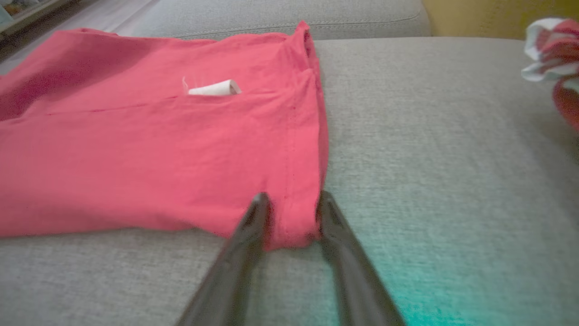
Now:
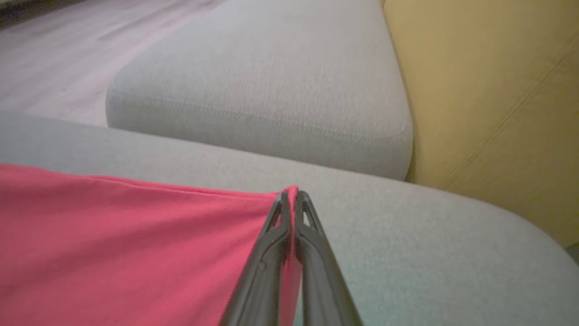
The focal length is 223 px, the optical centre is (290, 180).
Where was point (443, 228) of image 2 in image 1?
[481, 44]
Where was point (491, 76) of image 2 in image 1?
out of view
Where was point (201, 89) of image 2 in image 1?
[217, 16]
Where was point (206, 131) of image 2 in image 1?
hidden
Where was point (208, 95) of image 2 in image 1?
[224, 20]
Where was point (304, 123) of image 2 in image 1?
[321, 21]
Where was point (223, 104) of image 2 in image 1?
[240, 23]
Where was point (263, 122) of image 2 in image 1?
[281, 30]
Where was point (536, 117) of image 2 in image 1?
out of view
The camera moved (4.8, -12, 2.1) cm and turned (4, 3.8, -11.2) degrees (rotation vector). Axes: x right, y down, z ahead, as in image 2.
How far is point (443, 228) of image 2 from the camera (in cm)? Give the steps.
Match in image 1: (481, 44)
Lens distortion: too large to triangulate
Depth: about 19.7 cm
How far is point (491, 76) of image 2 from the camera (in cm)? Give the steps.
Match in image 1: out of view, so can't triangulate
Depth: about 24.9 cm
